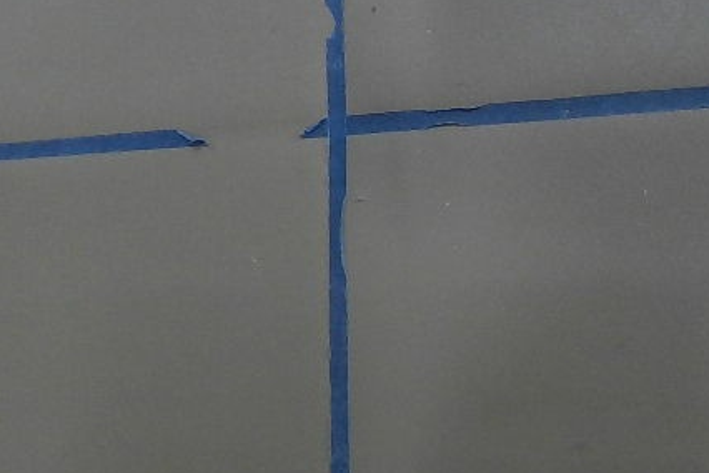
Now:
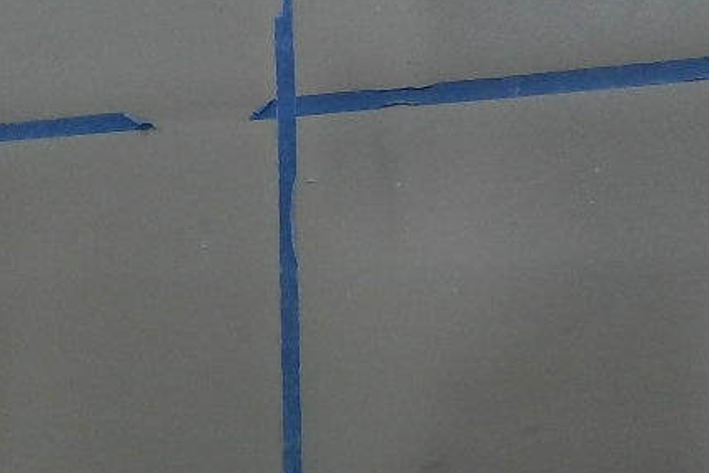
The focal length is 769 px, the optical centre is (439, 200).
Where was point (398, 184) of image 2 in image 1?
[447, 203]
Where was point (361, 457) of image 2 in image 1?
[408, 471]
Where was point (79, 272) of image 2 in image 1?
[131, 285]
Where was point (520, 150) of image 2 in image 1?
[568, 172]
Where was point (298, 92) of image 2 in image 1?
[349, 111]
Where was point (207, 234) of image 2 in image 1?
[257, 249]
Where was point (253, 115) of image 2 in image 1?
[304, 134]
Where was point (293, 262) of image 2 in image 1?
[342, 278]
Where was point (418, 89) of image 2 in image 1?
[468, 110]
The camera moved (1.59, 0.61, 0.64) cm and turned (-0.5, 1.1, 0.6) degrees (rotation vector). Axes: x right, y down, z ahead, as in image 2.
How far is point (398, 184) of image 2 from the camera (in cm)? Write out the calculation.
Same point in image 1: (447, 203)
Lens distortion: small
Without the rotation = (447, 203) rotated by (0.5, -1.1, -0.6) degrees = (432, 196)
Disparity in x = 432 - 398 = 34 px
Pixels from centre = 432 - 439 = -7 px
Depth = (focal length * move right - pixels from centre * move ahead) / disparity = (769 * 1.59 - (-7) * 0.64) / 34 = (1222.71 - (-4.48)) / 34 = 1227.19 / 34 = 36.1 cm
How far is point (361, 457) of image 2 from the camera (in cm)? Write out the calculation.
Same point in image 1: (408, 471)
Lens distortion: small
Without the rotation = (408, 471) rotated by (0.5, -1.1, -0.6) degrees = (396, 464)
Disparity in x = 396 - 361 = 35 px
Pixels from centre = 396 - 439 = -43 px
Depth = (focal length * move right - pixels from centre * move ahead) / disparity = (769 * 1.59 - (-43) * 0.64) / 35 = (1222.71 - (-27.52)) / 35 = 1250.23 / 35 = 35.7 cm
